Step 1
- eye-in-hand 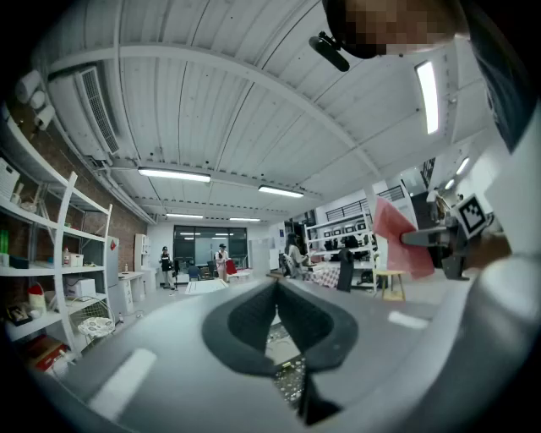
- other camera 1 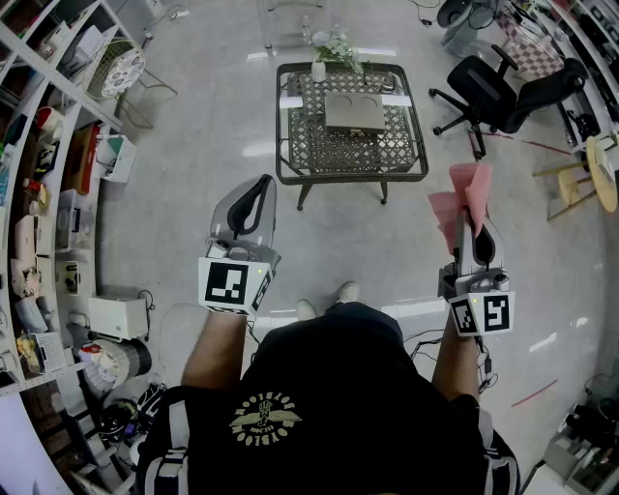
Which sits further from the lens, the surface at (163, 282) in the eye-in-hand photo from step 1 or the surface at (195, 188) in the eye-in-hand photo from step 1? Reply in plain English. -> That would be the surface at (163, 282) in the eye-in-hand photo from step 1.
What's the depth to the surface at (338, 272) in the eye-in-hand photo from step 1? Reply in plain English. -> 2.26 m from the camera.
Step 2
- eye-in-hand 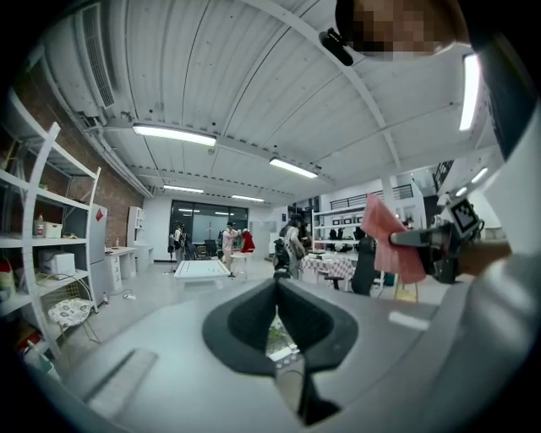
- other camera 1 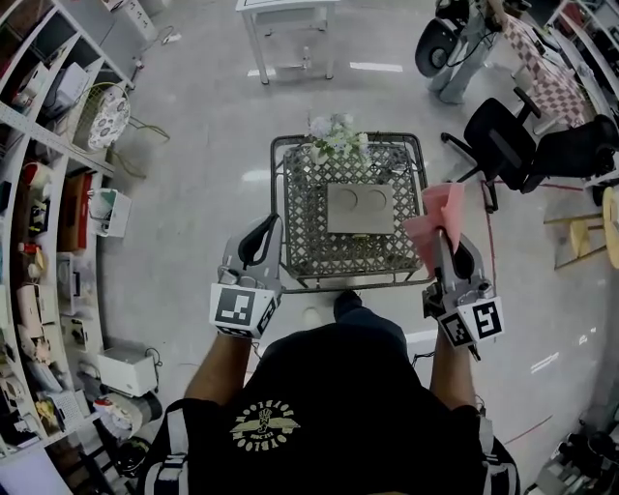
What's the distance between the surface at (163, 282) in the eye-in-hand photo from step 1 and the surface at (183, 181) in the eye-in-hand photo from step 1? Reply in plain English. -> Straight line: 4.25 m.
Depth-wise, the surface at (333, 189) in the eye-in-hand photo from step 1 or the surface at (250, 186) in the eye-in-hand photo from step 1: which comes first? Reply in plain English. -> The surface at (250, 186) in the eye-in-hand photo from step 1 is closer to the camera.
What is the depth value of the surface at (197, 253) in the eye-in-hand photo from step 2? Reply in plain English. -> Roughly 4.10 m from the viewpoint.
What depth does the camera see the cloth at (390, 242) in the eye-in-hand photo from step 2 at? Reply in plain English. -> It's roughly 0.21 m from the lens.
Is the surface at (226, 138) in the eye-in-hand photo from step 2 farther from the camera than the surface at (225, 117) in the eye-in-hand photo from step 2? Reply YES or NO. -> YES.
